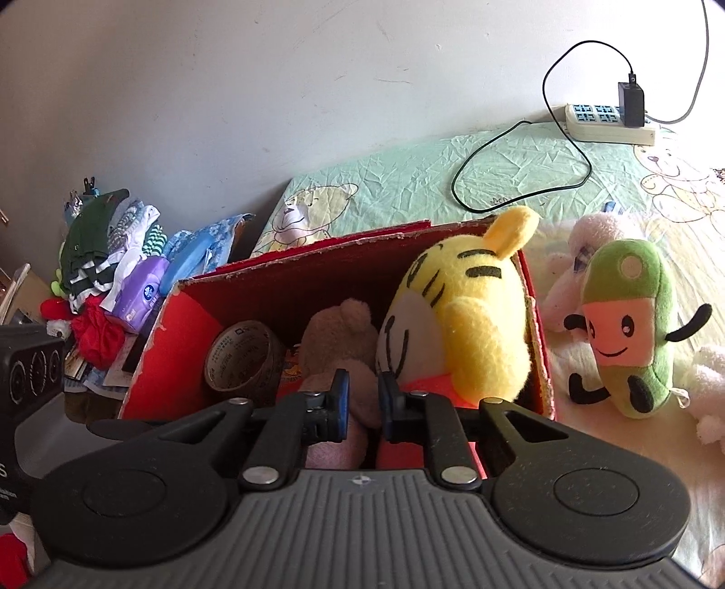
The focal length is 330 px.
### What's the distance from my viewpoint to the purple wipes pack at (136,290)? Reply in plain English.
Depth: 0.530 m.

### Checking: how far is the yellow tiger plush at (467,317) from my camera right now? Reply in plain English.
Looks like 0.125 m.

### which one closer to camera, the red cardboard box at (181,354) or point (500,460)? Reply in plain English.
Point (500,460) is in front.

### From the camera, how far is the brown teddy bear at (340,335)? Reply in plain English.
It's 0.218 m away.

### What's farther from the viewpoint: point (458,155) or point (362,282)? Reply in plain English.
Point (458,155) is further away.

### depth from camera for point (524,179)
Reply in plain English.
Depth: 0.416 m.

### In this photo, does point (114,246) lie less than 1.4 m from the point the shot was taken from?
Yes

